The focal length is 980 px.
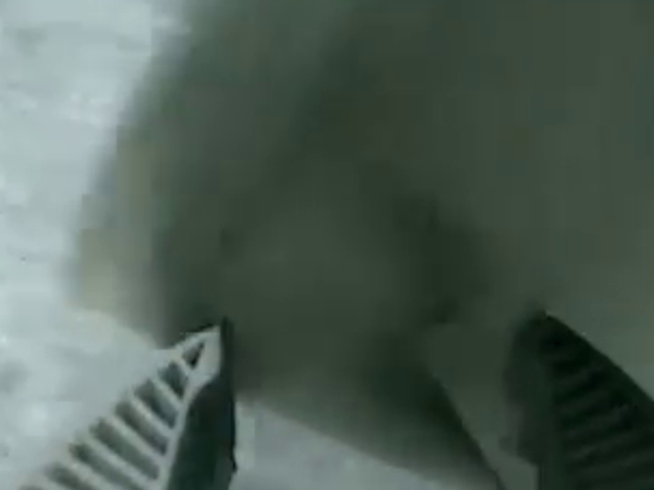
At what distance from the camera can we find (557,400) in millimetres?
109

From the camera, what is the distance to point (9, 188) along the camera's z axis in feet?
0.458

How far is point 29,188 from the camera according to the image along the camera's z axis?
140mm

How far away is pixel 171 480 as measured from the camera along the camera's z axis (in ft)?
0.323

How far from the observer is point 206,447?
0.112m

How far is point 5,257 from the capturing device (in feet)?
0.470

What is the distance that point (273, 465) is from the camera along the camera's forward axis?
15.3 centimetres

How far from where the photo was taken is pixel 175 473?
10.0cm
